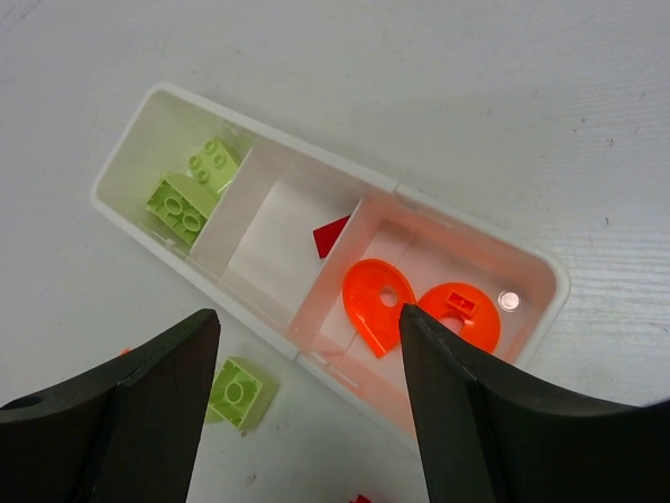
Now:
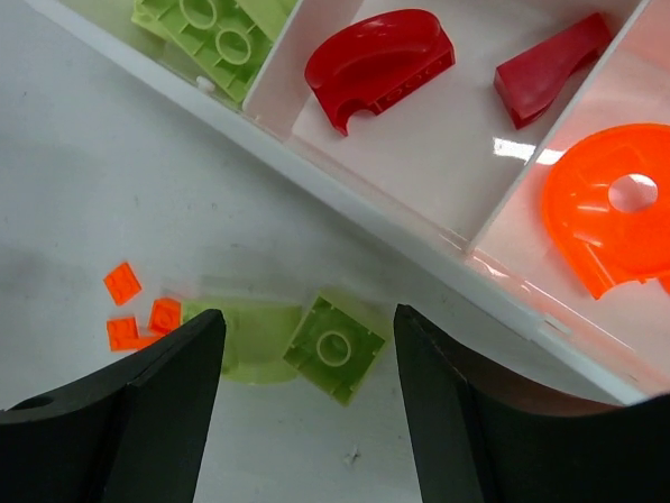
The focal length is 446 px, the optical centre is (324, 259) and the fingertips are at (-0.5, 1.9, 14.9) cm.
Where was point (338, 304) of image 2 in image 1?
[238, 364]
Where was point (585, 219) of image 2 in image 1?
[369, 311]
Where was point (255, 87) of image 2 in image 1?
[196, 242]
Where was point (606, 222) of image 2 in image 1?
[381, 313]
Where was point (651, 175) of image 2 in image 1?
[392, 287]
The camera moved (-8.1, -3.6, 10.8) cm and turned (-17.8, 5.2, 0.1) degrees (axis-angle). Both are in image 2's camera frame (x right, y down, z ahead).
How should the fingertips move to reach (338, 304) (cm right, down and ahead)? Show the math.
Match in image 1: (238, 364)
Lens distortion: small
Without the rotation = (238, 364) rotated by (17.8, -5.2, -0.1) degrees = (198, 224)
Disparity in x = 198 - 338 = -140 px
Pixels from centre = 198 - 324 = -126 px
Depth = (focal length * move right - pixels from centre * move ahead) / disparity = (446 * (-8.1) - (-126) * 10.8) / (-140) = (-3612.6 - (-1360.8)) / (-140) = -2251.8 / (-140) = 16.1 cm
Right of the camera = (x - centre x) * depth / focal length = (338 - 324) * 16.1 / 446 = 0.5 cm
Down from the camera = (y - centre y) * depth / focal length = (304 - 259) * 16.1 / 446 = 1.6 cm
Offset = (right, down, depth) - fingertips = (0.5, 1.6, 16.1) - (-0.5, 1.9, 14.9) = (1.0, -0.3, 1.2) cm
Between the fingers? maybe
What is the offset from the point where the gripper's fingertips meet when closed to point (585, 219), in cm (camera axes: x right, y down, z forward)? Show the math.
Match in image 1: (369, 311)
Lens distortion: small
Without the rotation = (369, 311) rotated by (17.8, -5.2, -0.1) degrees = (328, 171)
Disparity in x = 328 - 585 = -257 px
Pixels from centre = 328 - 324 = 4 px
Depth = (focal length * move right - pixels from centre * move ahead) / disparity = (446 * (-8.1) - 4 * 10.8) / (-257) = (-3612.6 - 43.2) / (-257) = -3655.8 / (-257) = 14.2 cm
Right of the camera = (x - centre x) * depth / focal length = (585 - 324) * 14.2 / 446 = 8.3 cm
Down from the camera = (y - centre y) * depth / focal length = (219 - 259) * 14.2 / 446 = -1.3 cm
Offset = (right, down, depth) - fingertips = (8.3, -1.3, 14.2) - (-0.5, 1.9, 14.9) = (8.8, -3.2, -0.7) cm
Between the fingers? no
